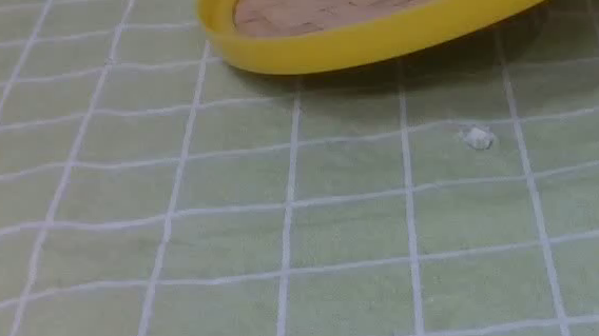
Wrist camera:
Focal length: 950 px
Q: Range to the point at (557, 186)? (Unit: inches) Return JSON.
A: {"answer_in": 14.1}
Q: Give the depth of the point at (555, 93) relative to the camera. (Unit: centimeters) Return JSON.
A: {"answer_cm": 40.7}
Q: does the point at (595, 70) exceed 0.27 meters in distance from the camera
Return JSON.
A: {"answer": true}
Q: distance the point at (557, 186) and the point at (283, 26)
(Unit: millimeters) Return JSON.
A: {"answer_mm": 170}
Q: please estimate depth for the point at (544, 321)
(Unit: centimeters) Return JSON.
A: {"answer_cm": 30.5}
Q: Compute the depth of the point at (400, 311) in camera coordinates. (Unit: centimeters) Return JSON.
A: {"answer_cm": 32.3}
